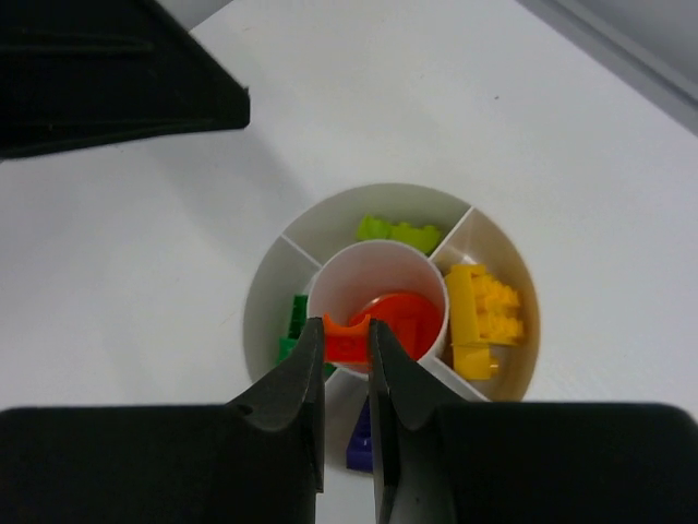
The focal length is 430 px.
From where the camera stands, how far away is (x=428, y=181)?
33.3cm

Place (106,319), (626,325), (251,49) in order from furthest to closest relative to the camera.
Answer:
(251,49)
(106,319)
(626,325)

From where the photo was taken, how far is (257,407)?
76 millimetres

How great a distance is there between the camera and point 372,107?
36.4 cm

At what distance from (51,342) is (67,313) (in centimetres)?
2.5

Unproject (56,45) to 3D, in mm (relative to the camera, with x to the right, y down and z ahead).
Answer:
(-76, -56, 107)

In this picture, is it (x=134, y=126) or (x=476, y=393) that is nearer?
(x=134, y=126)

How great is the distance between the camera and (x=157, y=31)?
0.12 m

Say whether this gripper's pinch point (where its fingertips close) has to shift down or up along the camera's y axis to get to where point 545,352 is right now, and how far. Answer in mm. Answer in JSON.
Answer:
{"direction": "down", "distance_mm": 34}

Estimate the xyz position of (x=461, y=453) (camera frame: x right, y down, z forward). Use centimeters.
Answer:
(1.0, 1.7, 3.9)

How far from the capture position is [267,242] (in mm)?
341

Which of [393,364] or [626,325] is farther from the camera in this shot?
[626,325]

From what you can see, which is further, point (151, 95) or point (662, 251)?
point (662, 251)

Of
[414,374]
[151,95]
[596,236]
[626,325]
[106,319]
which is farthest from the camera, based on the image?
[106,319]

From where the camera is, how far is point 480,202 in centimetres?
32.0

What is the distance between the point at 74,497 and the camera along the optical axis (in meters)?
0.03

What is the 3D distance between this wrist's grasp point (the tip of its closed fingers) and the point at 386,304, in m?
0.08

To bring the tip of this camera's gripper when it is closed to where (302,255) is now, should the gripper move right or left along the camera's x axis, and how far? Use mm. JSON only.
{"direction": "left", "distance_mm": 27}

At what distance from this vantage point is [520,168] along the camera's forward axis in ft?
1.06

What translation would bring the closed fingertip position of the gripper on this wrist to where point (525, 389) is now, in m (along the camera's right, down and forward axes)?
(0.078, 0.033, 0.042)

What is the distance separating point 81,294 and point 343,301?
26.7 centimetres

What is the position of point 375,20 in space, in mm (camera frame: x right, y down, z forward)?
(17, -229, 394)

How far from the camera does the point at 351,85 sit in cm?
37.6

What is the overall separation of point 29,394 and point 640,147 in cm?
50.4

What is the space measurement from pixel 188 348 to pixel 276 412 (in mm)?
278

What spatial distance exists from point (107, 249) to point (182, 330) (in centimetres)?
10.9

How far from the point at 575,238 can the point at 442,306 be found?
161 mm
